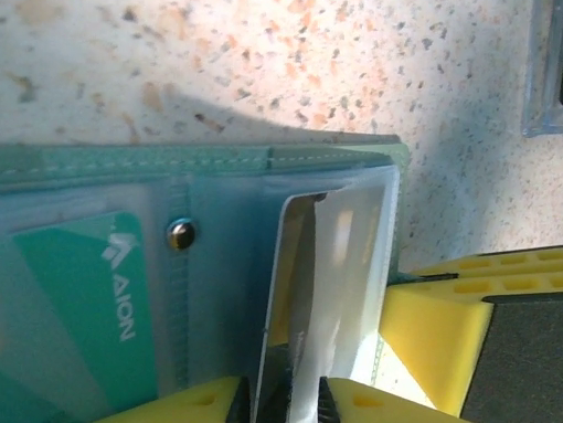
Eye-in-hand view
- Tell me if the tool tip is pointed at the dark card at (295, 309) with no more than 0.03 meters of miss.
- Yes.
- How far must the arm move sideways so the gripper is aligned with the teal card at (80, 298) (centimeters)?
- Left 3.1 centimeters.
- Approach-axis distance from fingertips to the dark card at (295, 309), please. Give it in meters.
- 0.012 meters.
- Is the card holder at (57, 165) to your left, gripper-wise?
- Yes.
